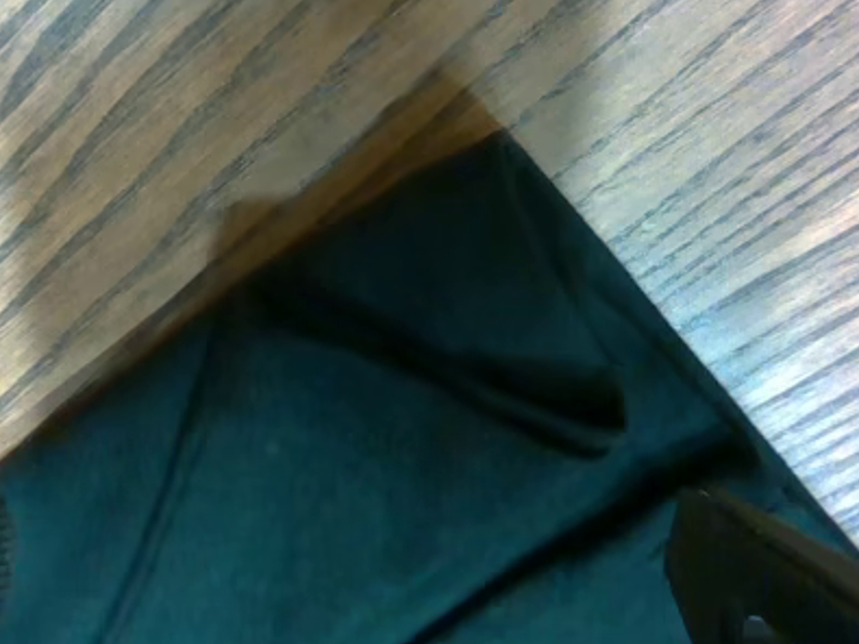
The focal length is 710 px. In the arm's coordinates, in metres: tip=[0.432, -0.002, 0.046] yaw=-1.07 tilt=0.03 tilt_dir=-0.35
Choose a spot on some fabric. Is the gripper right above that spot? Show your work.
Fabric: at (372, 477)
Where the gripper would land: (333, 337)
Error right in the picture ≈ 0.009 m
Error up in the picture ≈ -0.034 m
Picture right, in the arm's axes = (cos(yaw), sin(yaw)) = (cos(-1.07), sin(-1.07)) = (0.480, -0.877)
Picture up, in the arm's axes = (-sin(yaw), cos(yaw)) = (0.877, 0.480)
Move = error right × picture right + error up × picture up = 0.009 × (0.480, -0.877) + (-0.034) × (0.877, 0.480) = (-0.025, -0.024) m
Target = tip + move = (0.432, -0.002) + (-0.025, -0.024) = (0.407, -0.026) m
Length of the move = √((-0.025)² + (-0.024)²) = 0.035 m
Lined up (within 0.02 m)? 0.035 ≥ 0.02, so no
